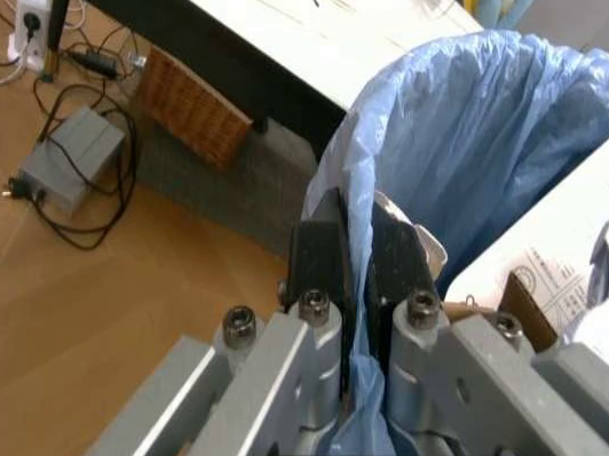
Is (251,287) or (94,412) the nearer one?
(94,412)

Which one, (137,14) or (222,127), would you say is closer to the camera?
(137,14)

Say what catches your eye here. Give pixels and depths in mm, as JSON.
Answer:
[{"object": "power strip", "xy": [63, 166], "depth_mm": 927}]

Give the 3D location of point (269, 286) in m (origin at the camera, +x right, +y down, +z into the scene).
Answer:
(-0.108, 0.135, 1.166)

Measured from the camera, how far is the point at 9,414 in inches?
27.56

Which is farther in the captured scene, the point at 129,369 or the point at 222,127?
the point at 222,127

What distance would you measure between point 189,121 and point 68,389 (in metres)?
0.56

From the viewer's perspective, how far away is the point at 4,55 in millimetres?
1041

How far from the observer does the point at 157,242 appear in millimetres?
1023

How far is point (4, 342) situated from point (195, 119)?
564mm

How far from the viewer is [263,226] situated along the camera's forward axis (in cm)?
117.9

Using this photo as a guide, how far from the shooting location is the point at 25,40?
1004 millimetres

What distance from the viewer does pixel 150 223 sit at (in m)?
1.04

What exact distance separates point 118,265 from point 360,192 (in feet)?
3.15

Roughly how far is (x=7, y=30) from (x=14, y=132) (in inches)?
12.12

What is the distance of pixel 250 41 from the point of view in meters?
0.26

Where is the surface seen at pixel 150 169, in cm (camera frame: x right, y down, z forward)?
(-43.6, -12.5, 105.5)

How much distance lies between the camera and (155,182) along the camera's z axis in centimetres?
107.8
